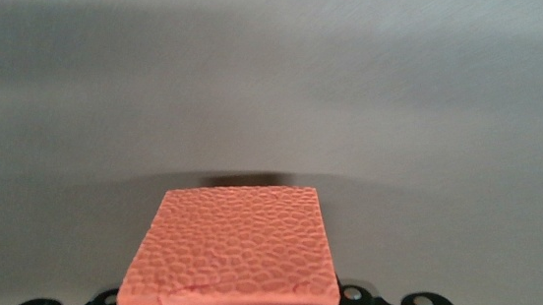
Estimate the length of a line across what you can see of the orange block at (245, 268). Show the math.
Actual size ~ 5.7 cm
Edge pixels: (129, 268), (333, 268)
Size in pixels = 333 - 129 = 204 px
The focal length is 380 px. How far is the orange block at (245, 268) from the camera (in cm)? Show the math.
Depth = focal length * actual size / size in pixels = 380 * 5.7 / 204 = 10.6 cm
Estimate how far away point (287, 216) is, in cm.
13.0
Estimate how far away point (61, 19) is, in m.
0.15
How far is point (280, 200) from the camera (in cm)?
14.0
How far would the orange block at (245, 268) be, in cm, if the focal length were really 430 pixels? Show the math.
Depth = focal length * actual size / size in pixels = 430 * 5.7 / 204 = 12.0 cm
